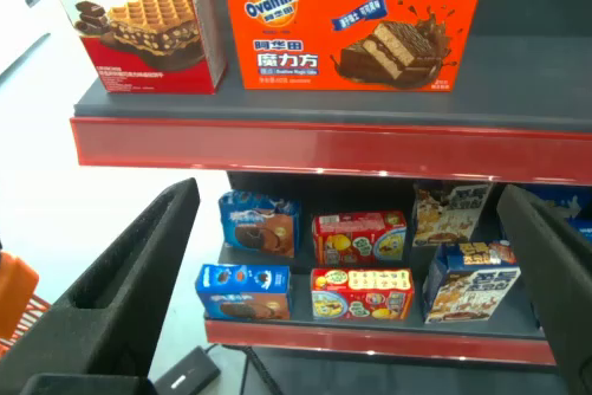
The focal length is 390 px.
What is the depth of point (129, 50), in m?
0.291
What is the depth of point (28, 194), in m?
1.427
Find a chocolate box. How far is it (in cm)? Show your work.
Pixel: (150, 41)
Edges: (85, 46), (221, 46)
Span in the image = 221 − 85 = 136 px
Physical span ≈ 10.0 cm
Depth = focal length × physical span ÷ span in the image = 390 × 10.0 ÷ 136 = 28.7 cm
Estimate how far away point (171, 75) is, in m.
0.303
